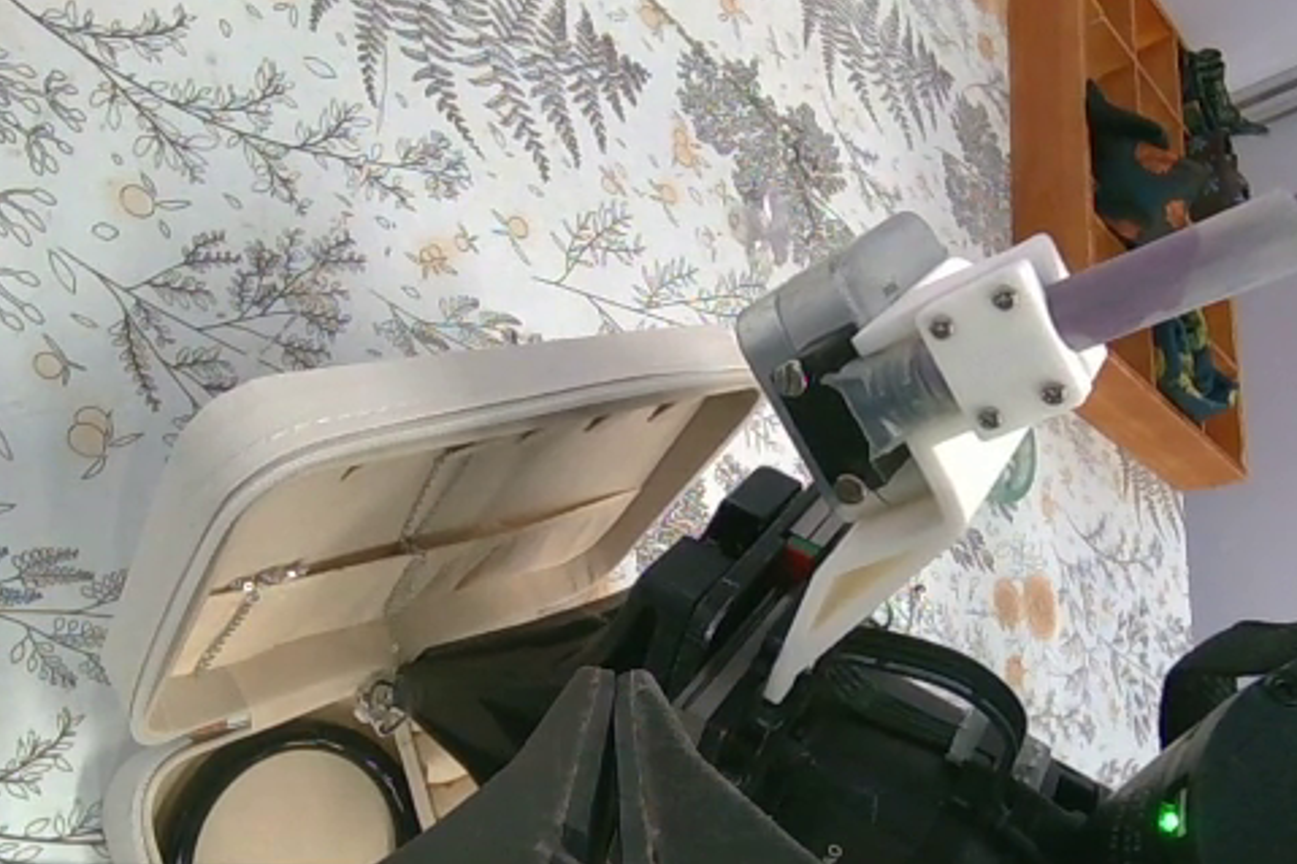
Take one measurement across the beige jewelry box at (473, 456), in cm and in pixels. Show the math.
Physical size ≈ 15.2 cm
Edge pixels: (114, 679), (680, 328)
Size in pixels = sqrt((680 - 114)^2 + (679 - 328)^2) = 666 px
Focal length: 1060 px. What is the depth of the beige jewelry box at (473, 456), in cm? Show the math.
Distance = focal length * physical size / size in pixels = 1060 * 15.2 / 666 = 24.2 cm
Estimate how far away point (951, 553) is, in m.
0.555
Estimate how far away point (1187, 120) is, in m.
0.790
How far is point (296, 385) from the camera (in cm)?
18.5
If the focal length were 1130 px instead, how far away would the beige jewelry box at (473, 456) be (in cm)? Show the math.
Distance = focal length * physical size / size in pixels = 1130 * 15.2 / 666 = 25.8 cm
